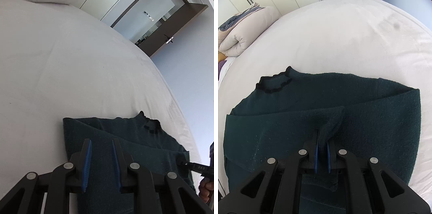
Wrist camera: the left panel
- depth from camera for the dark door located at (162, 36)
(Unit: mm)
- Roughly 1888 mm from the viewpoint.
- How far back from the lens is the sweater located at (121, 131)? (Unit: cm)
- The depth is 24.7 cm.
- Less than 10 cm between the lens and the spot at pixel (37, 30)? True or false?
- false
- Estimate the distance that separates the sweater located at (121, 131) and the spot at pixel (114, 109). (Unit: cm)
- approx 6.5 cm
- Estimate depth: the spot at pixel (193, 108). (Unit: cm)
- Roughly 139.7 cm from the viewpoint.
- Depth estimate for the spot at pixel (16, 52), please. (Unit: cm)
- 19.4 cm from the camera.
